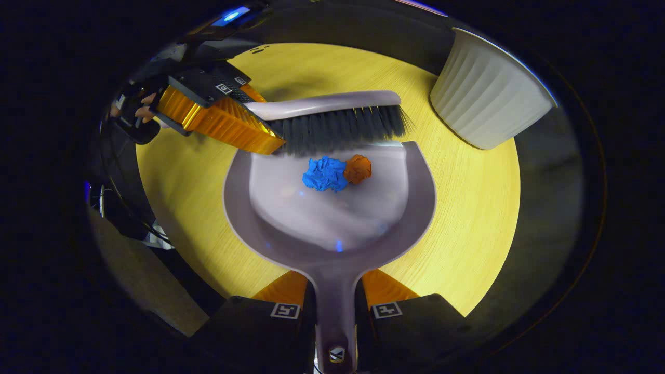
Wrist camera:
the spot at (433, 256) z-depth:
174 mm
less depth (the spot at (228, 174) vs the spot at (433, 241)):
the spot at (228, 174)
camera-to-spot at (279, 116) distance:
133 mm
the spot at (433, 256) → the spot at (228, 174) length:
265 mm
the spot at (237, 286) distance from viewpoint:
155 mm
